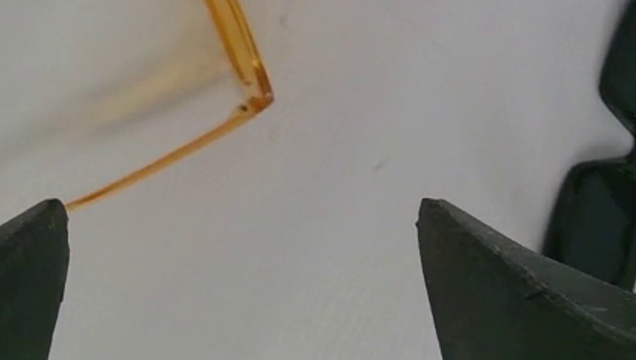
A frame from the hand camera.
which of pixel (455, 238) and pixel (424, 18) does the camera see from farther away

Pixel (424, 18).

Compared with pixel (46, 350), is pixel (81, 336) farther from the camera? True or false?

True.

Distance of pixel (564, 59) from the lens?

29.2 centimetres.

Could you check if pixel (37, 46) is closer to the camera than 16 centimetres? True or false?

False.

